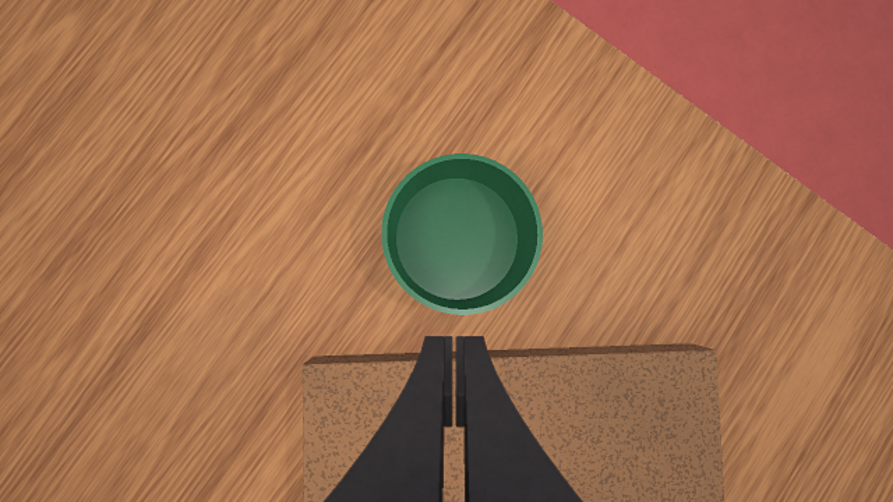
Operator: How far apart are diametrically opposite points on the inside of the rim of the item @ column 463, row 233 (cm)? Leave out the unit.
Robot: 8.6
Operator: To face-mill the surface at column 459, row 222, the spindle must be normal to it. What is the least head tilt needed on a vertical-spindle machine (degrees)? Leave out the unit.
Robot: 0
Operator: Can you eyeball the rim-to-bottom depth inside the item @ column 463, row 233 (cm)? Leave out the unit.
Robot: 3.5
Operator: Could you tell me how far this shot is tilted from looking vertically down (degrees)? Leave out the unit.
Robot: 5
